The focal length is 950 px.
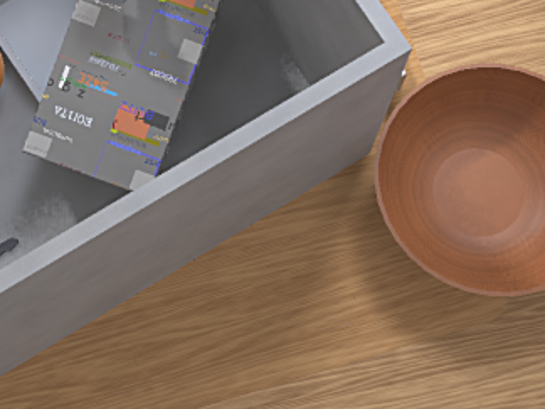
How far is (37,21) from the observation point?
0.718 m

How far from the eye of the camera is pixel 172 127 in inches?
24.74

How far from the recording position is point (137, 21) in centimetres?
62.2

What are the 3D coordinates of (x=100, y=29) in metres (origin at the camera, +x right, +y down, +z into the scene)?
(-0.114, -0.116, 0.621)

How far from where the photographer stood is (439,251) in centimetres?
67.4

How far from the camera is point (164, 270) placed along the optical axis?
0.659 m

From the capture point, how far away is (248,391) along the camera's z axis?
0.671 meters

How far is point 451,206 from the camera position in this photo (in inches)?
27.26

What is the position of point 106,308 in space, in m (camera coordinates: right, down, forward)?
(-0.116, 0.073, 0.669)

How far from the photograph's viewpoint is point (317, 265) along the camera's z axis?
0.688m

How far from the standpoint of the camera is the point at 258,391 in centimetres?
67.1
